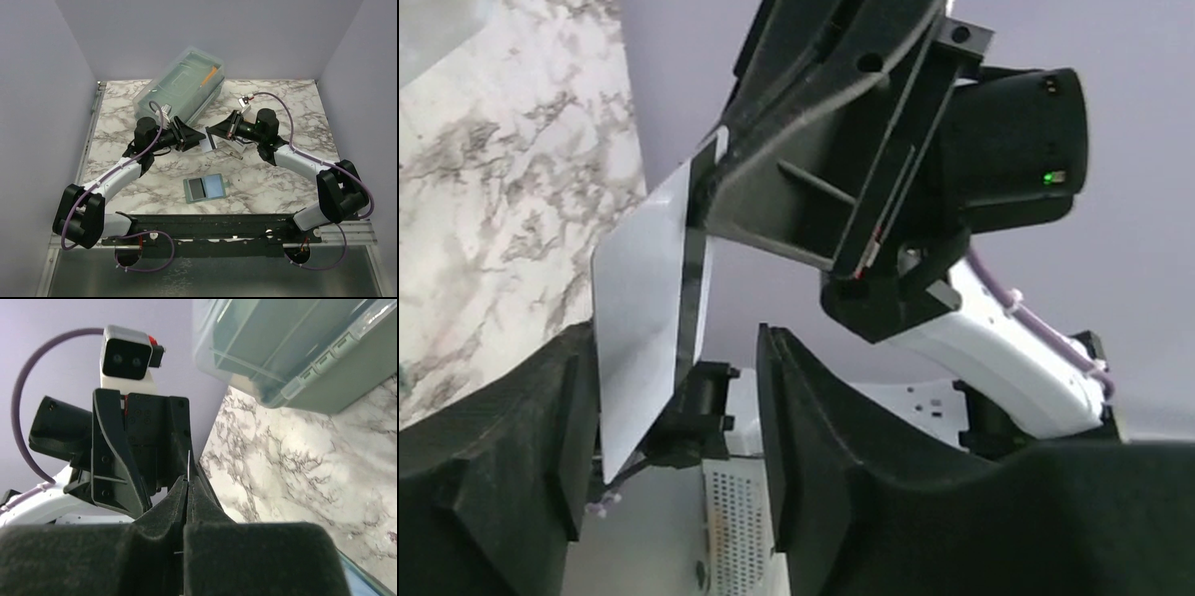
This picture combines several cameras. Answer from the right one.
> How far should the hand move laterally to line up with the card at pixel 641,302?
0.8 cm to the left.
> Find the depth of the card at pixel 641,302.
14.5 cm.
